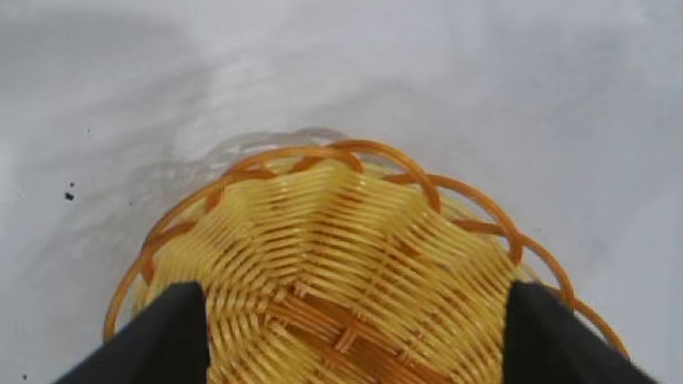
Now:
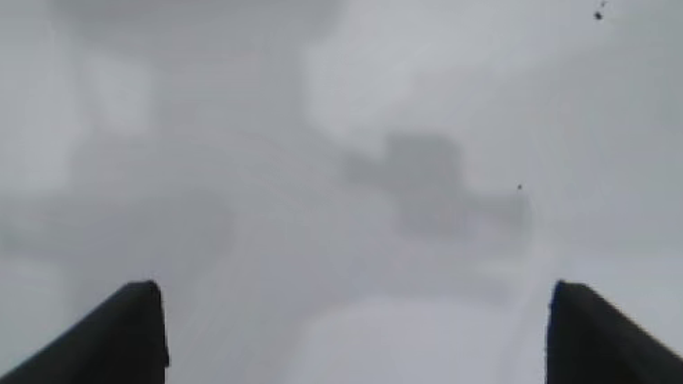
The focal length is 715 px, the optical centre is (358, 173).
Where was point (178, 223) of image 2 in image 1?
out of view
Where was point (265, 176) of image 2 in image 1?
out of view
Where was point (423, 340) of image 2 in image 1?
out of view
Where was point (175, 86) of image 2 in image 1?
out of view
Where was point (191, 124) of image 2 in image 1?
out of view
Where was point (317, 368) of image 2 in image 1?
out of view
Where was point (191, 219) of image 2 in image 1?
out of view
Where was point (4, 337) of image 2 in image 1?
out of view
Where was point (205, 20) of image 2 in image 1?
out of view
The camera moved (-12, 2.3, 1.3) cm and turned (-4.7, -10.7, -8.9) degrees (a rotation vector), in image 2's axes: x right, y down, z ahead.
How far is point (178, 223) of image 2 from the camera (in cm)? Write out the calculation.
In image 1: out of view, so can't triangulate
Depth ~ 23.4 cm
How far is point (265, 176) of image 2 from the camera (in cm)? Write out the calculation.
In image 1: out of view, so can't triangulate
Depth ~ 23.3 cm
